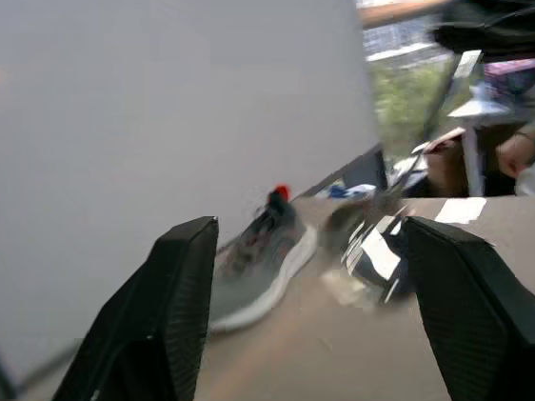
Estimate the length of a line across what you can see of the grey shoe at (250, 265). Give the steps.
Actual size ≈ 10.2 cm
Opposite edges: (230, 250), (285, 290)
Size in pixels = sqrt((285 - 230)^2 + (290 - 250)^2) = 68 px
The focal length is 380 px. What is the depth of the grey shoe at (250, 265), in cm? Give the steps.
Depth = focal length * actual size / size in pixels = 380 * 10.2 / 68 = 57.0 cm
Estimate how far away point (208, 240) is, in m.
0.09
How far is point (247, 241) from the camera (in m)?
0.57
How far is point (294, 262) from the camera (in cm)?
57.1
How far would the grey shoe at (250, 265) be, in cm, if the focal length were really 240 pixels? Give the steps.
Depth = focal length * actual size / size in pixels = 240 * 10.2 / 68 = 36.0 cm
